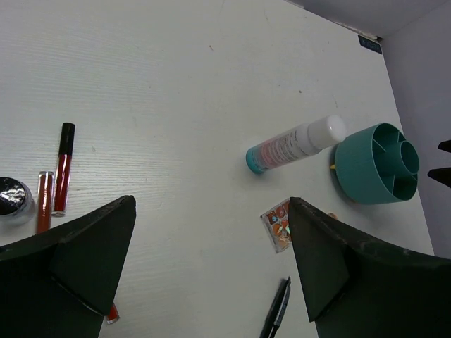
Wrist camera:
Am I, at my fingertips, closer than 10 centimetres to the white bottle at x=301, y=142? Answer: no
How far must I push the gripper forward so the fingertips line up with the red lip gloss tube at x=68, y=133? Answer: Around 0.148 metres to go.
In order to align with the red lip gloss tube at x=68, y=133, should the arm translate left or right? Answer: I'm going with left.
